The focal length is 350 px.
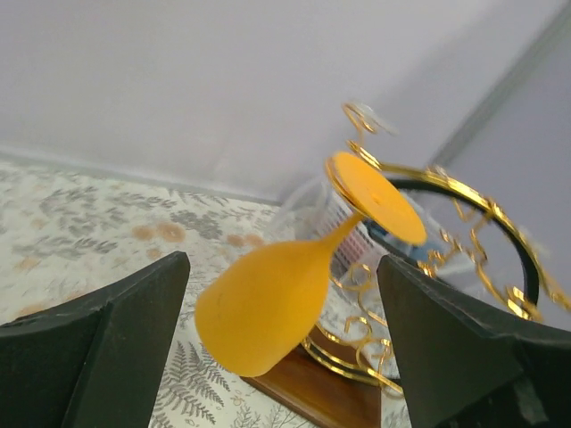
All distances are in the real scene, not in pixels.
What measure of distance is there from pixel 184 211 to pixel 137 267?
0.148 metres

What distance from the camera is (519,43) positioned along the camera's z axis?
73.4 cm

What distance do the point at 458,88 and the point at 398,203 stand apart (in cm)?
68.2

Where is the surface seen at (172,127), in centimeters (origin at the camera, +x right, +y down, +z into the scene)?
(-18.0, -14.3, 54.4)

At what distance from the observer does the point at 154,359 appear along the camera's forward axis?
0.116 meters

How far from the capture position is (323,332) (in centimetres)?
48.0

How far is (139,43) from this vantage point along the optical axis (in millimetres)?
443

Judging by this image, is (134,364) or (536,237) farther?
(536,237)

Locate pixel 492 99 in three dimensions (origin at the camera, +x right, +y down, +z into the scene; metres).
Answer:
(0.482, -0.281, 0.807)

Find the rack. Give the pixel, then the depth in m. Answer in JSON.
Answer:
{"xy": [500, 224], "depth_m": 0.302}

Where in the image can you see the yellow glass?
(263, 308)

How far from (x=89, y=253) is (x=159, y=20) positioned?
0.302 meters

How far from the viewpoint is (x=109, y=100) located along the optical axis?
1.561ft

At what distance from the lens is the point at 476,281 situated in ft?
2.598

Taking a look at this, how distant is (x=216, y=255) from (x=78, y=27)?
0.332 metres

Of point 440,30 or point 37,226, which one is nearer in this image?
point 37,226

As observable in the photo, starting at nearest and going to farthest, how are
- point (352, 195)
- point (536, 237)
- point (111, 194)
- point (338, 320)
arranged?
point (352, 195) < point (111, 194) < point (338, 320) < point (536, 237)

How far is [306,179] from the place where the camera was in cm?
75.7

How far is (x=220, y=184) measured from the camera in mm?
661
